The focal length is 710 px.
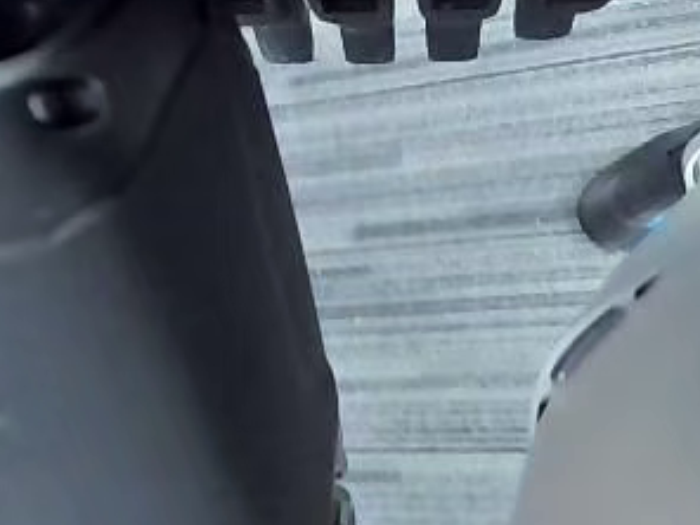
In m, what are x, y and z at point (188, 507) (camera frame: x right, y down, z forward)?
(-0.014, 0.021, 0.066)

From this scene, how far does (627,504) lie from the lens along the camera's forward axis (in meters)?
0.064

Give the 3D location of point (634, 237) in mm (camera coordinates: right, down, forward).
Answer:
(220, -19, 542)

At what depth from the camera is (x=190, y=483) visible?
2.57 inches

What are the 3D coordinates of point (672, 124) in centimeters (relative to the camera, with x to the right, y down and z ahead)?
(25.8, -11.0, 54.9)

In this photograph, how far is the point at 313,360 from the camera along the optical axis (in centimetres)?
7.7

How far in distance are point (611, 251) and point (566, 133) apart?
10.3cm

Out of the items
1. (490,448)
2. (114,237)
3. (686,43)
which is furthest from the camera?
(490,448)

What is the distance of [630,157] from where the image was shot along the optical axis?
0.549 m

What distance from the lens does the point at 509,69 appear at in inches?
23.10

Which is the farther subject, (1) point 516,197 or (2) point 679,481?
(1) point 516,197

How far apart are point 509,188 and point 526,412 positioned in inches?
7.34

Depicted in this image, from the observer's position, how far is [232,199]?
6.1cm

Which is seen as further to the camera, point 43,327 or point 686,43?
point 686,43

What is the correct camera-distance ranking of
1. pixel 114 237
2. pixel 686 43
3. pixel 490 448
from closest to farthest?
pixel 114 237 → pixel 686 43 → pixel 490 448

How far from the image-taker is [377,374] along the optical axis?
2.139 feet

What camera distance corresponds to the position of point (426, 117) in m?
0.615

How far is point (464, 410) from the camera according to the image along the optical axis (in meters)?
0.628

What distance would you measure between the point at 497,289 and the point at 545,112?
155mm

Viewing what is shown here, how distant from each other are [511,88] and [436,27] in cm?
49.8

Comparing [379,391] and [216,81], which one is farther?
[379,391]
